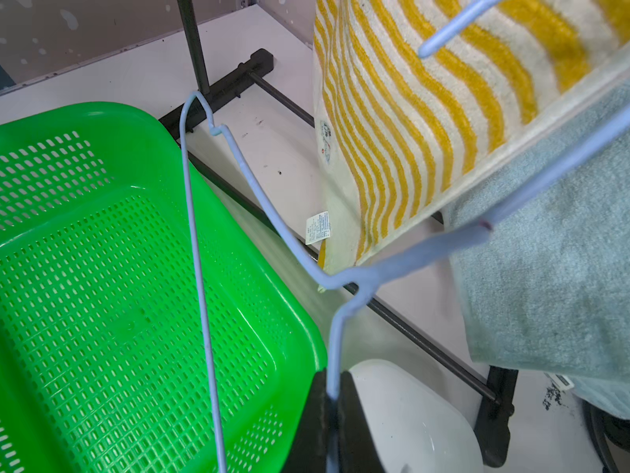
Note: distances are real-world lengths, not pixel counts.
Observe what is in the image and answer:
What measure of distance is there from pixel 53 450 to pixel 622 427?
598mm

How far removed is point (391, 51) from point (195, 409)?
34.1 cm

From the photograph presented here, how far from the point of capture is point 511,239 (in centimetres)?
26.1

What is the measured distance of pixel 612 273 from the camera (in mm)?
189

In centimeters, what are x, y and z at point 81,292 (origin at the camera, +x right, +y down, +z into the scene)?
(-25.0, 5.6, 30.4)

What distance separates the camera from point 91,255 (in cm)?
32.0

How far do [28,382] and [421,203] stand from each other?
380 mm

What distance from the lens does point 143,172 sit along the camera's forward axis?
0.346 metres

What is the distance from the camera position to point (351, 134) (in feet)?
0.823

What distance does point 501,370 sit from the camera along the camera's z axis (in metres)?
0.338

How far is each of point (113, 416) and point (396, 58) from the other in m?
0.372

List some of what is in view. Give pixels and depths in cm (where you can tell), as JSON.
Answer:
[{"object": "bare pale-blue hanger", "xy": [196, 246]}, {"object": "white tray", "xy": [407, 417], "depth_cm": 30.9}]

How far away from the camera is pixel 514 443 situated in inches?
12.71

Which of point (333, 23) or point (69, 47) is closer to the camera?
point (333, 23)

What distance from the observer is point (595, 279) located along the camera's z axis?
199 mm

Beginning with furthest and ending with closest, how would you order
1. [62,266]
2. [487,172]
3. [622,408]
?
[62,266] > [622,408] > [487,172]

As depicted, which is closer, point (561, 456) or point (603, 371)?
point (603, 371)

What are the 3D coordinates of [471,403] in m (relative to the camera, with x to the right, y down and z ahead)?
(0.205, 0.203, 0.332)
